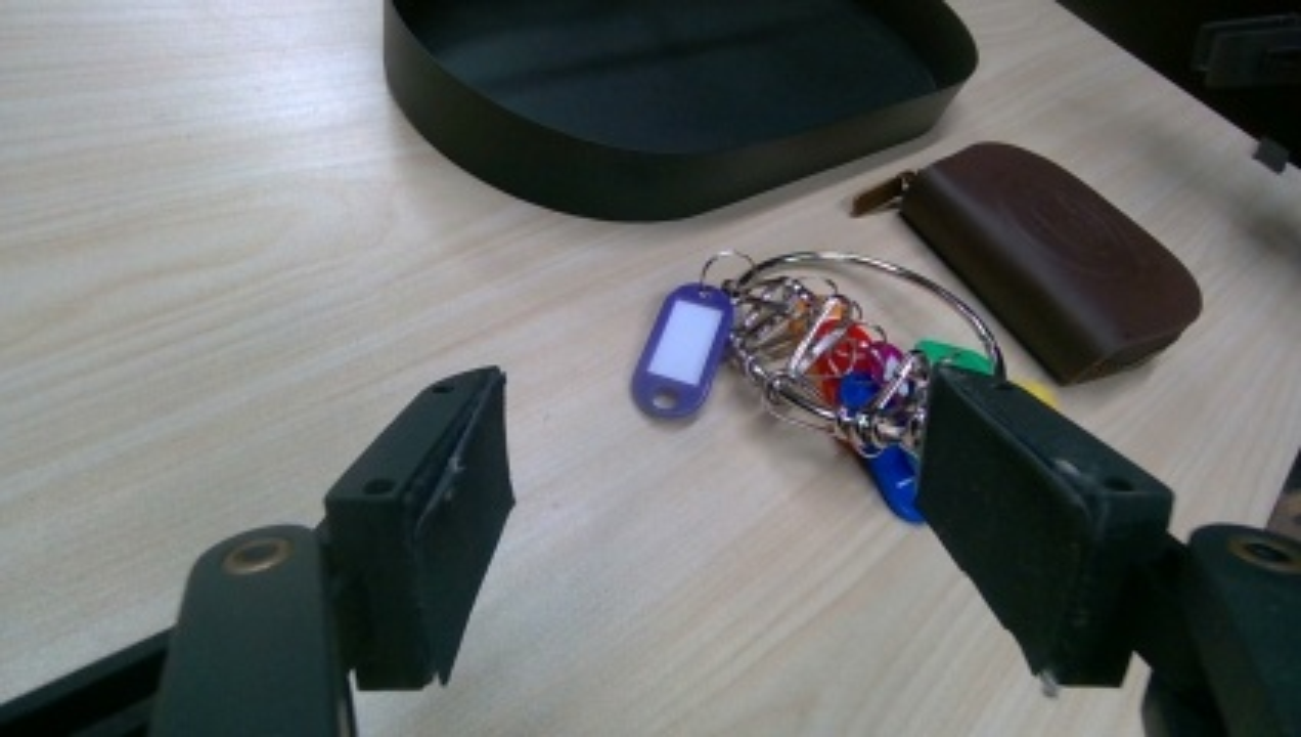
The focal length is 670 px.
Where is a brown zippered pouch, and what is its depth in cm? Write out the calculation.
Location: (1078, 280)
Edge pixels: (931, 166), (1156, 351)
Size in the image = sqrt((1156 - 931)^2 + (351 - 166)^2) = 291 px
Real size ≈ 10.5 cm
Depth = focal length * real size / size in the image = 670 * 10.5 / 291 = 24.2 cm
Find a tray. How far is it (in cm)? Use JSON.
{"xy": [633, 109], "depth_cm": 26.3}
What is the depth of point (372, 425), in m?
0.16
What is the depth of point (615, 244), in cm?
21.8
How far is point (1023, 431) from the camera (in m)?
0.08
